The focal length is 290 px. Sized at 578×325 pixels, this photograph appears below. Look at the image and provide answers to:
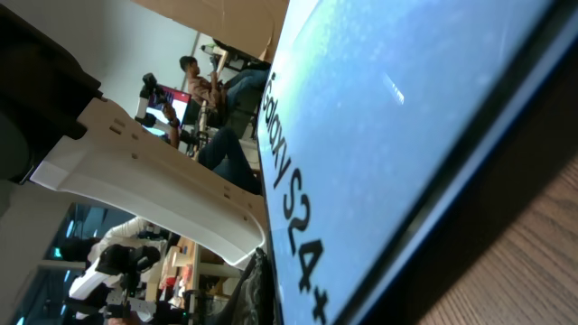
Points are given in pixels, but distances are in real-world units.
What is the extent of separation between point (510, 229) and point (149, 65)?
400.8 cm

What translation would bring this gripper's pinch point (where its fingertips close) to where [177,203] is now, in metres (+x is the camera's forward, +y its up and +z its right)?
(0.142, 0.000, -0.088)

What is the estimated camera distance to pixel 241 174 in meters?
2.013

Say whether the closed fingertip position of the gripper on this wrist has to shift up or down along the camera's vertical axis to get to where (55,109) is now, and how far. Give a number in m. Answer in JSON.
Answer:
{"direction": "up", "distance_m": 0.067}

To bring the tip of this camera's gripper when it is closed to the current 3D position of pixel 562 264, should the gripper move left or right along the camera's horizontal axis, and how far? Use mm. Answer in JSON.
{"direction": "right", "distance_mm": 202}

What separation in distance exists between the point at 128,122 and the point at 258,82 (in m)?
3.378

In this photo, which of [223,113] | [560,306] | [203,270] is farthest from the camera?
[223,113]

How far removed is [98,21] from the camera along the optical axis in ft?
10.962

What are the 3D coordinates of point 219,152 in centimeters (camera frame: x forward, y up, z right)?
(207.1, 6.3, -47.0)

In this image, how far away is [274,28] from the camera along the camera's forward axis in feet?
2.413

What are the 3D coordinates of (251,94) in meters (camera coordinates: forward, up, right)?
(3.500, 0.796, -0.417)

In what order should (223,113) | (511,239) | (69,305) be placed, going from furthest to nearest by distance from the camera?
(223,113)
(69,305)
(511,239)

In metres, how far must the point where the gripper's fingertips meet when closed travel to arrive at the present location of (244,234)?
0.181

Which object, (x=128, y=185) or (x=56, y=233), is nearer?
(x=128, y=185)

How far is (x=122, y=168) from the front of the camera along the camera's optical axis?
0.208 meters

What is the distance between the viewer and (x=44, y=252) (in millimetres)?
3612

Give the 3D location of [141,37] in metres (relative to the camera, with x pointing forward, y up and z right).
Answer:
(3.475, 1.477, -1.733)

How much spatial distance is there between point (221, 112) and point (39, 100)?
3311 mm

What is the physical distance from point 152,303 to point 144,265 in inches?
11.59

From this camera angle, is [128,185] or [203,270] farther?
[203,270]

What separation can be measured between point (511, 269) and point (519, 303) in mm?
25

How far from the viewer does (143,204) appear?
0.228 m

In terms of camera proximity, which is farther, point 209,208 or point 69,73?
point 209,208

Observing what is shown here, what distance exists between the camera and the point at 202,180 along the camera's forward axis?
0.255m

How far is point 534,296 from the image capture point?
0.728 feet

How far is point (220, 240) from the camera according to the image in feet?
0.874

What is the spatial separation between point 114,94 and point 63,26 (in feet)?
2.826
